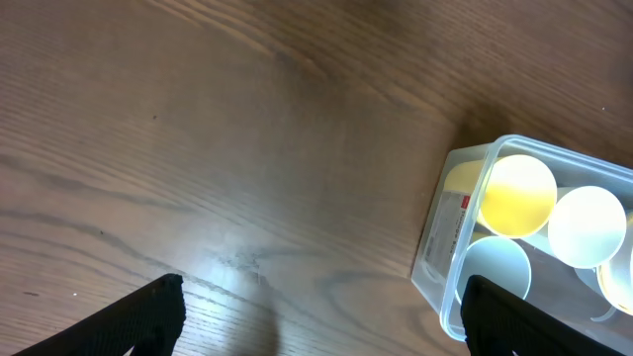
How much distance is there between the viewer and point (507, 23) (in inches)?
14.52

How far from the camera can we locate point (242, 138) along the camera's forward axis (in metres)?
0.34

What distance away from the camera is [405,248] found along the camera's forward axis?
371 millimetres

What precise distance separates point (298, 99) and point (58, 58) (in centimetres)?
23.6

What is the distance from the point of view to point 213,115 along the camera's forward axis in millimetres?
333

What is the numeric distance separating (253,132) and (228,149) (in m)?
0.03

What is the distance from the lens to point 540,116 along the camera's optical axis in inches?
15.05

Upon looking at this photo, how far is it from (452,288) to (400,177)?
133 millimetres

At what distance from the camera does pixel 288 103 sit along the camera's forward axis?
1.124 feet

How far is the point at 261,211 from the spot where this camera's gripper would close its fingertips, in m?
0.26

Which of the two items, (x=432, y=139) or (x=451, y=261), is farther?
(x=432, y=139)

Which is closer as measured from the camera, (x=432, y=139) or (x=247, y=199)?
(x=247, y=199)

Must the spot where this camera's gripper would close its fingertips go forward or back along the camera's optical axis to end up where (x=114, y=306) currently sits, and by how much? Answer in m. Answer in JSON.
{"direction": "back", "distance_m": 0.023}

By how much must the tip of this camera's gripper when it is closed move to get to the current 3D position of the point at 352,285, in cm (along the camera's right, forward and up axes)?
(3.9, 27.0, -8.8)

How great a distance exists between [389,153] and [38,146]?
14.11 inches

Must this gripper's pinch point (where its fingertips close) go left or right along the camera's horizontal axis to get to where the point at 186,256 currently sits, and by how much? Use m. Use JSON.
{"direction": "left", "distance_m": 0.140}

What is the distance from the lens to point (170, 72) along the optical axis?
1.065 ft

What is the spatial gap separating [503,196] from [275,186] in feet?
0.73

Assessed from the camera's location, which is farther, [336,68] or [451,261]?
[336,68]

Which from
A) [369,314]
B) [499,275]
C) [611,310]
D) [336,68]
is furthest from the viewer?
[611,310]

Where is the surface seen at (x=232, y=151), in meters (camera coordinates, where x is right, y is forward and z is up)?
(-0.091, 0.338, 0.028)

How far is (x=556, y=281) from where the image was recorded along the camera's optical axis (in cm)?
40.0

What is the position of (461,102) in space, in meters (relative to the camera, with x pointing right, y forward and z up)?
(0.163, 0.368, 0.088)

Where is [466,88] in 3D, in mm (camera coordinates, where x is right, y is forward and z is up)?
(169, 368, 103)

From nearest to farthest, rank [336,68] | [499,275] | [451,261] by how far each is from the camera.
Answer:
[451,261], [499,275], [336,68]

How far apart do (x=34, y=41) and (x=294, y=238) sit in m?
0.32

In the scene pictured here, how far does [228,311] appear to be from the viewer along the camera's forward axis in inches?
13.71
